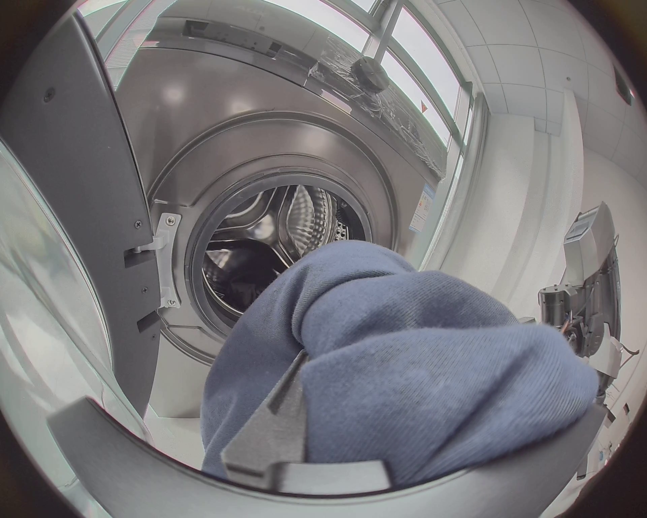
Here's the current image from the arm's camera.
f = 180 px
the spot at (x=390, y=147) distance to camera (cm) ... 24.8
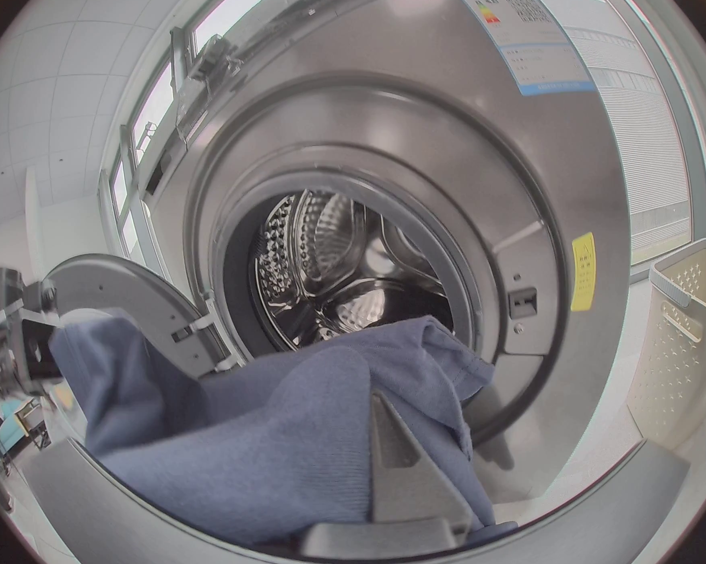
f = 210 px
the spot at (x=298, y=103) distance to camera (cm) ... 13.4
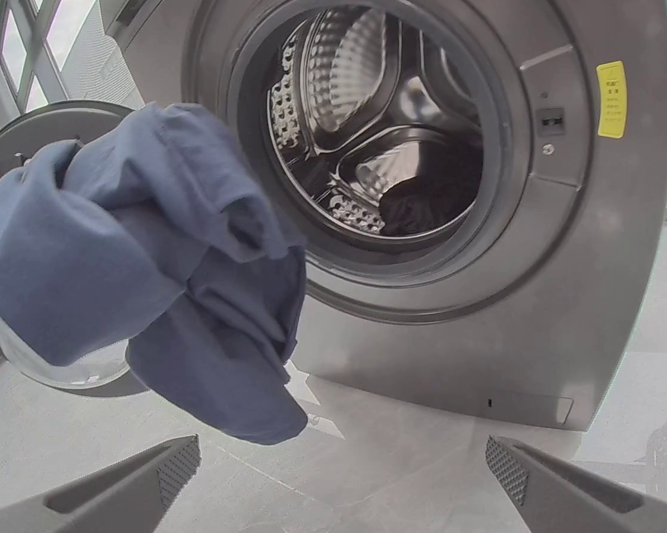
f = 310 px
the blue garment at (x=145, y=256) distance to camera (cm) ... 12.9
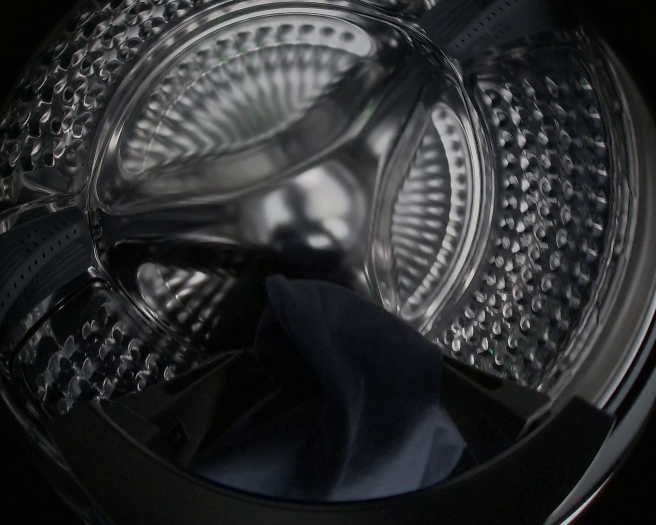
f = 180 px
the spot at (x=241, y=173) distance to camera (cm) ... 11.0
